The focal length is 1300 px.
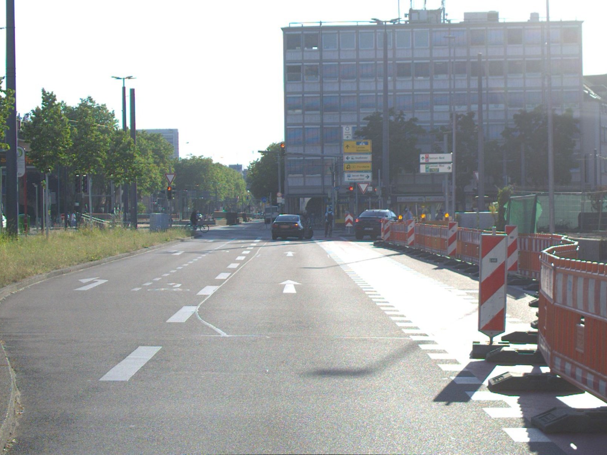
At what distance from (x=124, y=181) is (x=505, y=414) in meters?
55.9

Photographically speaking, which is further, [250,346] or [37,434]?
[250,346]

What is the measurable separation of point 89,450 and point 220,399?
2343 millimetres

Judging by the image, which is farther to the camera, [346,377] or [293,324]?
[293,324]

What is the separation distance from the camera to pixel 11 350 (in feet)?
43.3

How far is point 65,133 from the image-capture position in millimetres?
44516

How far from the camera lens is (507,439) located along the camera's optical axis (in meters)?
8.87

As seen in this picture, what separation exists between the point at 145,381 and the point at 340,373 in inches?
76.1

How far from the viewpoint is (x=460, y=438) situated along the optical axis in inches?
353

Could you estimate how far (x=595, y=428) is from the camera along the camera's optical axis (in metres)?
8.72

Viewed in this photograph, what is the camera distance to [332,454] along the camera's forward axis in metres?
8.18

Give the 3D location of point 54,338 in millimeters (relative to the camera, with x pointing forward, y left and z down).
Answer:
(15408, 2955, 1307)

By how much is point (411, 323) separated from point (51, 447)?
1054 cm

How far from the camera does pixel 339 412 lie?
33.0ft

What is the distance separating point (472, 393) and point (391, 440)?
2.58 metres

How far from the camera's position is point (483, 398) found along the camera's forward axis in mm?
10836

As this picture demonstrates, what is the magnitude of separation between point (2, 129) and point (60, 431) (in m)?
26.5

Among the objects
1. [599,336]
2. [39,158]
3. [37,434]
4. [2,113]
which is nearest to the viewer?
[37,434]

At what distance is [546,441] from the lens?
8786mm

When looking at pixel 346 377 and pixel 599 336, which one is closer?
pixel 599 336

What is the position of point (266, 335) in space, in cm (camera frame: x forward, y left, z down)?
(1623, 46, 134)

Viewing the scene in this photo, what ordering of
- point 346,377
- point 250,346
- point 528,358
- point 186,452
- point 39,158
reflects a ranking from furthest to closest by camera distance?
1. point 39,158
2. point 250,346
3. point 528,358
4. point 346,377
5. point 186,452

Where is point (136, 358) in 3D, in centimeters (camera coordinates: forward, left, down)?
(1334, 172, 134)
